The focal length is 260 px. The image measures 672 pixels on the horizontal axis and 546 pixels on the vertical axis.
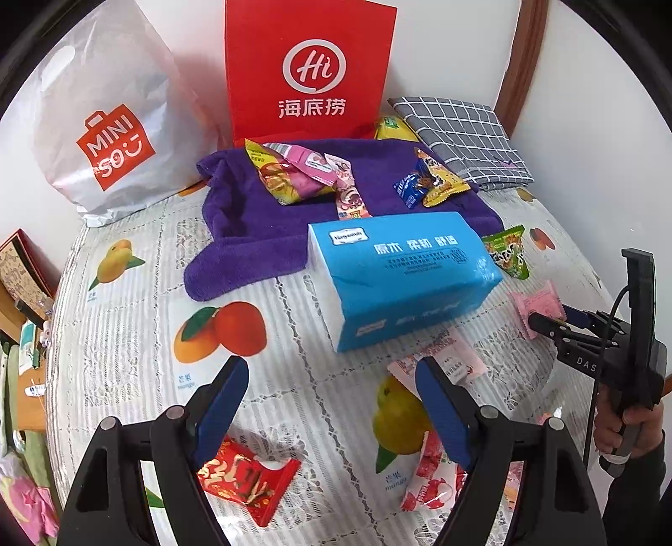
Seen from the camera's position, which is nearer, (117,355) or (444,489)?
(444,489)

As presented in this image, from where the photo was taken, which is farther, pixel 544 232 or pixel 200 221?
pixel 544 232

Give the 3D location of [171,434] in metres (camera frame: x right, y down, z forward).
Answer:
(-0.048, 0.043, 0.058)

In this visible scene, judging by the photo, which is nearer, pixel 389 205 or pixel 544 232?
pixel 389 205

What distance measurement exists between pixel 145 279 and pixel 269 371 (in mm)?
166

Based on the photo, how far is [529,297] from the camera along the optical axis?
0.749 feet

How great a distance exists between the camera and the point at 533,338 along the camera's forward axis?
21.7 centimetres

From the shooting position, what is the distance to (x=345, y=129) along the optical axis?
336 millimetres

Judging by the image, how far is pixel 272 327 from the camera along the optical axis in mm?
205

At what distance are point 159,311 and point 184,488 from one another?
0.203 m

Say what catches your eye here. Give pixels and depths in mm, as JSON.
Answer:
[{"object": "red snack", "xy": [245, 479], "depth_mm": 119}]

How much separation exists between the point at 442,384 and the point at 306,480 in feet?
0.399

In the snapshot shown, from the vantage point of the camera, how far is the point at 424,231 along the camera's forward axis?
201 millimetres

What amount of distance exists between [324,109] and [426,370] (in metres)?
0.356

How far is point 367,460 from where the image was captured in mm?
151

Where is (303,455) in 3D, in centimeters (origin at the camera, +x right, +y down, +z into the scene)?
(-2.0, 11.3, 15.1)

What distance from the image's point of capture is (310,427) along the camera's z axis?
164 mm

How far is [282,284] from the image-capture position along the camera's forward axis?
22.9 centimetres
